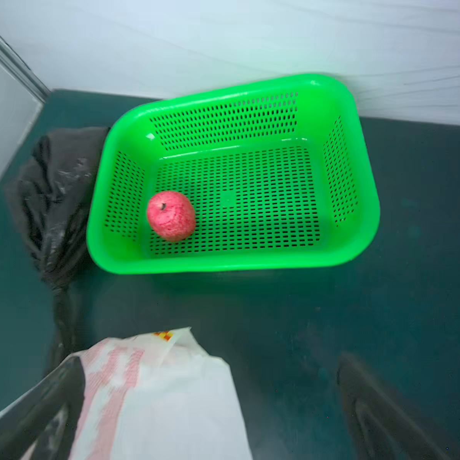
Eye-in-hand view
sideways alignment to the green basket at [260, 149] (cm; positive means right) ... 9.7
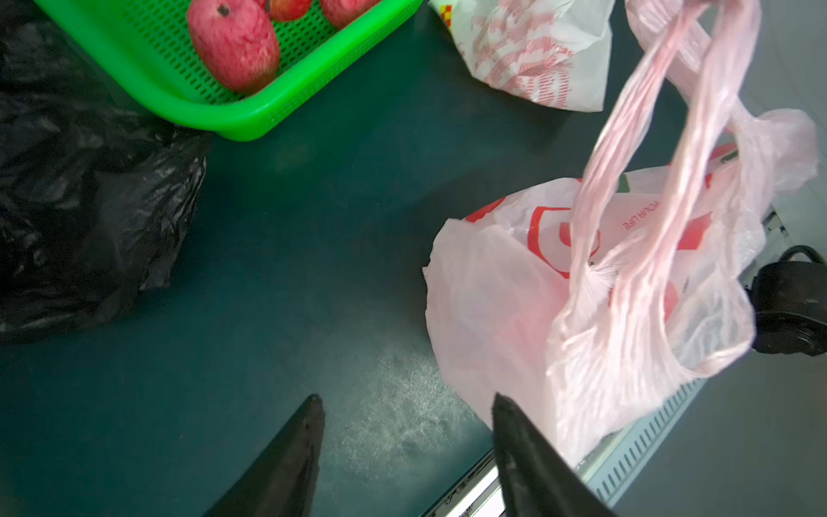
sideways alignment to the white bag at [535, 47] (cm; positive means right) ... 14.6
